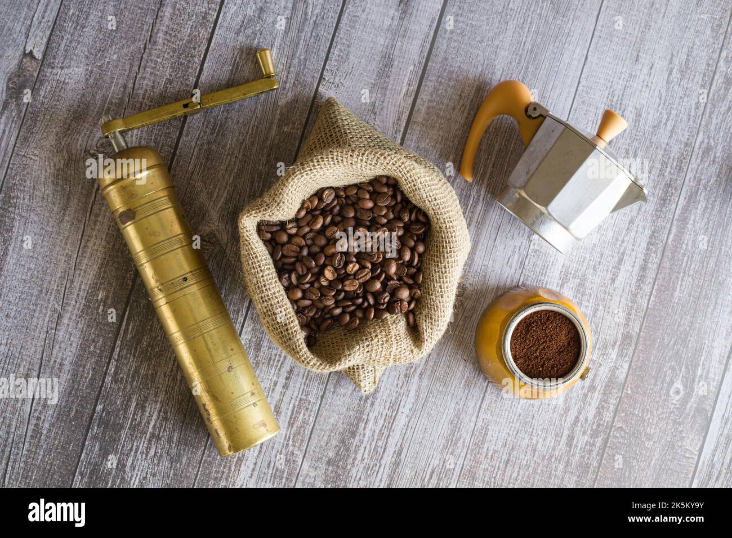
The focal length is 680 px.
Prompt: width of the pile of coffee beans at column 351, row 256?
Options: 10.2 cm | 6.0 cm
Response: 10.2 cm

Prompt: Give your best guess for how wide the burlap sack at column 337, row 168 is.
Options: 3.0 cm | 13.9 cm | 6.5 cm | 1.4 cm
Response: 13.9 cm

